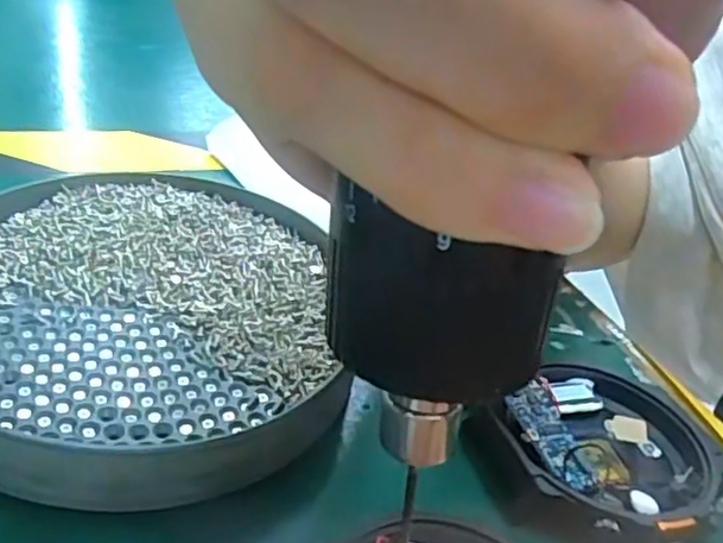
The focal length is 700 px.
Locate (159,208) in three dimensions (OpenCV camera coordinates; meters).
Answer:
(-0.061, -0.019, 0.205)

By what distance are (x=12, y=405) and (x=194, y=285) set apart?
5.6 centimetres

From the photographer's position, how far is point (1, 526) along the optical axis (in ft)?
0.422

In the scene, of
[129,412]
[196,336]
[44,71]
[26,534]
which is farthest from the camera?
[44,71]

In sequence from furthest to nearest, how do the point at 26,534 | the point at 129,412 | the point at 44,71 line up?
1. the point at 44,71
2. the point at 129,412
3. the point at 26,534

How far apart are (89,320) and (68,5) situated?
40.42 inches

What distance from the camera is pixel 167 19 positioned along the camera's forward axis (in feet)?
3.583

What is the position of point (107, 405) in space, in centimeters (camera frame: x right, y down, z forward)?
(-5.6, 2.9, 15.0)

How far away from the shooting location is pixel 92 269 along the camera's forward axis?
18.3 centimetres

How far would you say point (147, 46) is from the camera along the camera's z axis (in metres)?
1.114

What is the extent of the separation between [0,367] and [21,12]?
41.36 inches

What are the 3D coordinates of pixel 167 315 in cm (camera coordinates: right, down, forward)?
(-5.0, 1.1, 17.7)

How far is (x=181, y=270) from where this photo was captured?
7.45 inches

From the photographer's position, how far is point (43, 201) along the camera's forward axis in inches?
7.85

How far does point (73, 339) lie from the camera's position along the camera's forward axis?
165 millimetres

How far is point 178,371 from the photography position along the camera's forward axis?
0.163 m

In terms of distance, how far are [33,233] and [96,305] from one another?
33 mm

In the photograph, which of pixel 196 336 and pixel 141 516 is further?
pixel 196 336

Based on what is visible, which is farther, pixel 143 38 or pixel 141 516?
pixel 143 38

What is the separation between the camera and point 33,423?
141 mm

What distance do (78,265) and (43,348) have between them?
31mm

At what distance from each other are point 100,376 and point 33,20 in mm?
1064
